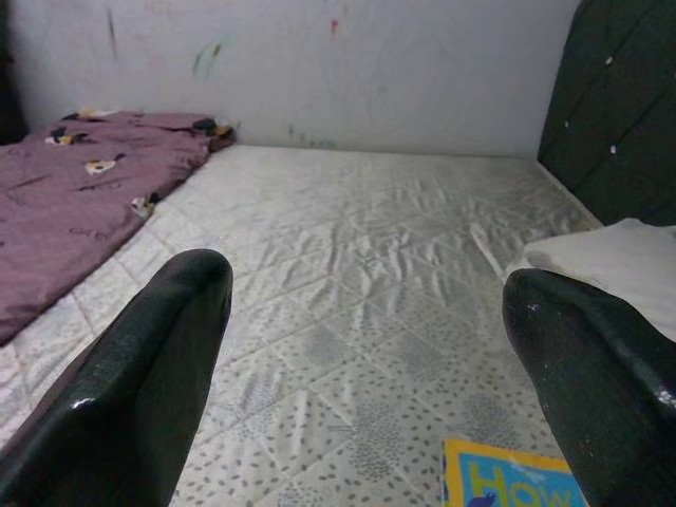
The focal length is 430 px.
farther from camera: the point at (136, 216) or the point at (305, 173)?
the point at (305, 173)
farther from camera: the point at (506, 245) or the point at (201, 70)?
the point at (201, 70)
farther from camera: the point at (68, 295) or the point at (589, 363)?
the point at (68, 295)
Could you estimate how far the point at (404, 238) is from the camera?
0.97m
